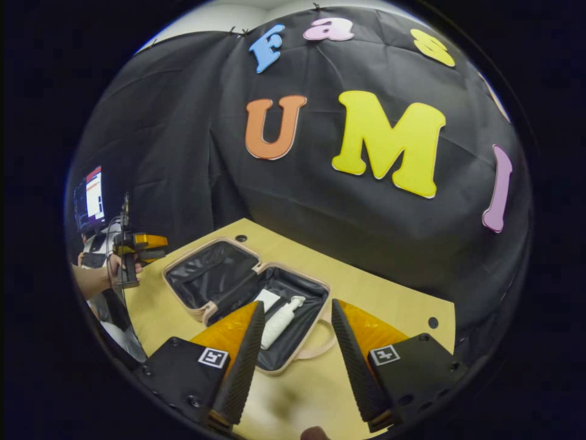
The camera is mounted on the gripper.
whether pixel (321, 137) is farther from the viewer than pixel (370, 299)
yes
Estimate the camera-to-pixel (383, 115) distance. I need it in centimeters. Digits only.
47.2
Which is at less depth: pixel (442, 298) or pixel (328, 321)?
pixel (328, 321)
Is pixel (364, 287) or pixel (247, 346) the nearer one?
pixel (247, 346)
